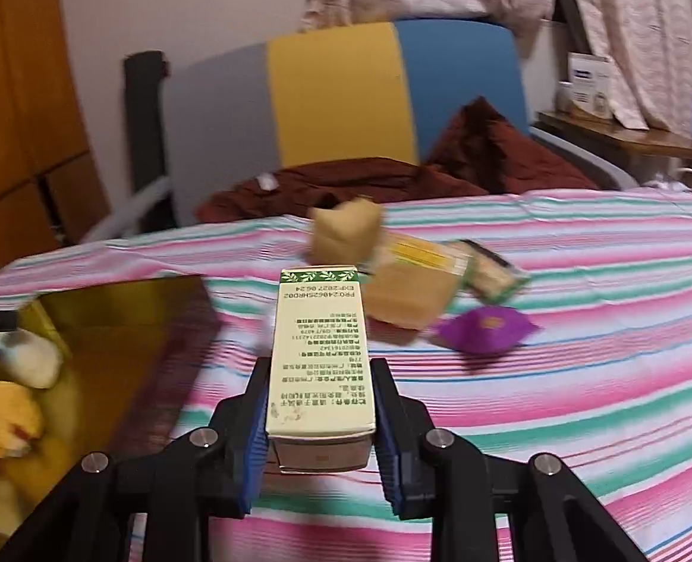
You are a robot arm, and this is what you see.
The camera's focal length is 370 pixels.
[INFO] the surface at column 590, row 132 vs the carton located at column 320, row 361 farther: the surface at column 590, row 132
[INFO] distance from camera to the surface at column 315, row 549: 146mm
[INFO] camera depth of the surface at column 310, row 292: 133mm
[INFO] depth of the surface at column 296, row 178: 957mm
